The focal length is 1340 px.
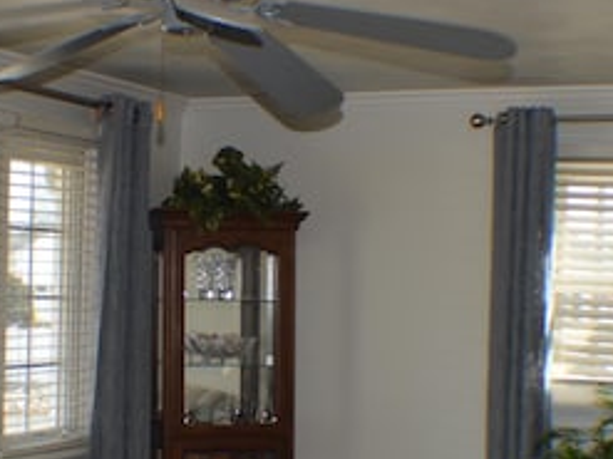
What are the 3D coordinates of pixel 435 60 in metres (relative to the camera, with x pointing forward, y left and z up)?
(5.19, -0.49, 0.64)

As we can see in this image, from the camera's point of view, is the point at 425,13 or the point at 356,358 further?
the point at 356,358

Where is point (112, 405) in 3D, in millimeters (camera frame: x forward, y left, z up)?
(5502, 802, -730)

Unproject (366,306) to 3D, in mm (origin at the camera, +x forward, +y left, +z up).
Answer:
(6136, -269, -351)

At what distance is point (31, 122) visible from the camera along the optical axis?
5401mm

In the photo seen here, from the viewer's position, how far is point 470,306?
5974 millimetres

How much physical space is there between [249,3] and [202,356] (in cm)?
330

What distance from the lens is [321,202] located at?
6253 millimetres

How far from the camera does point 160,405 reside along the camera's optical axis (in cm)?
582

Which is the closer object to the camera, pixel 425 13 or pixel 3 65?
pixel 425 13

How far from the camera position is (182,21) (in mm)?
2714

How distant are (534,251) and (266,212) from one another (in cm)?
114

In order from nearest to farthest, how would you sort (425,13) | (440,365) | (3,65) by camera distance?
(425,13), (3,65), (440,365)

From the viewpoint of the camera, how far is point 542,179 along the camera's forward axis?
18.8 feet

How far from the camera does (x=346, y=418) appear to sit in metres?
6.14

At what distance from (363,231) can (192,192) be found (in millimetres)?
875

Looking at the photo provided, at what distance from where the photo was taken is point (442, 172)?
239 inches

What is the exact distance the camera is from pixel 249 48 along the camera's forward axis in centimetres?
287

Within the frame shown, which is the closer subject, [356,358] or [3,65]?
[3,65]

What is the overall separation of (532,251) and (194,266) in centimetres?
145

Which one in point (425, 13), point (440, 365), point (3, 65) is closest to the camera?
point (425, 13)

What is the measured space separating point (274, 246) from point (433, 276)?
29.2 inches

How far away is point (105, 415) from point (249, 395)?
70 cm
